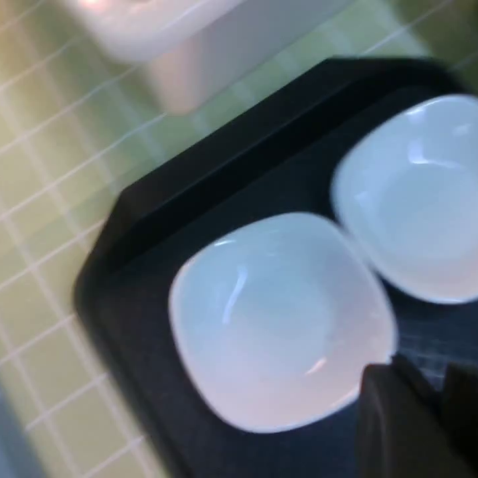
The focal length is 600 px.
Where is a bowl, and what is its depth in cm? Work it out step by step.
Pixel: (282, 316)
Edges: (186, 370), (374, 276)
Size in the image = sqrt((374 - 186)**2 + (370 - 276)**2) = 210 px
True size ~ 12.2 cm
Depth = focal length * true size / size in the image = 600 * 12.2 / 210 = 34.9 cm
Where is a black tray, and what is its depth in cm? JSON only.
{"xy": [253, 174], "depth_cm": 40.1}
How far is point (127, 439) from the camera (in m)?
0.38
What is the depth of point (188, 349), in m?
0.36
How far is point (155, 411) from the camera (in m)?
0.38
